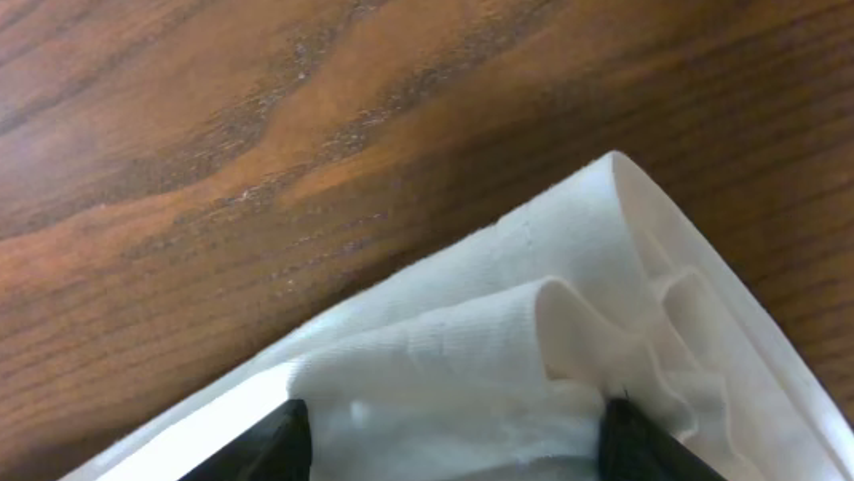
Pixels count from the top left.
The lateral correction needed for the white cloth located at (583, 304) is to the right.
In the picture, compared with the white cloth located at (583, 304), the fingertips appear lower.
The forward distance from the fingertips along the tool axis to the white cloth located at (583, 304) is 6mm.
